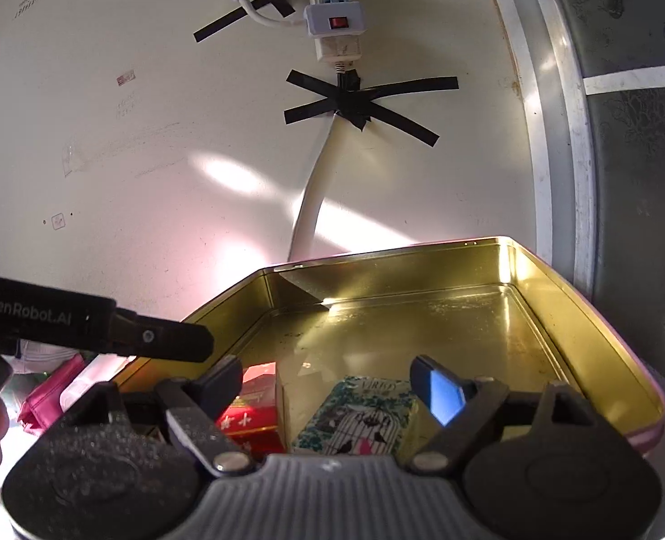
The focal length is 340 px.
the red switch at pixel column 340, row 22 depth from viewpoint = 308mm.
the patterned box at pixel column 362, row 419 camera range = 182mm.
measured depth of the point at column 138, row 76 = 371mm.
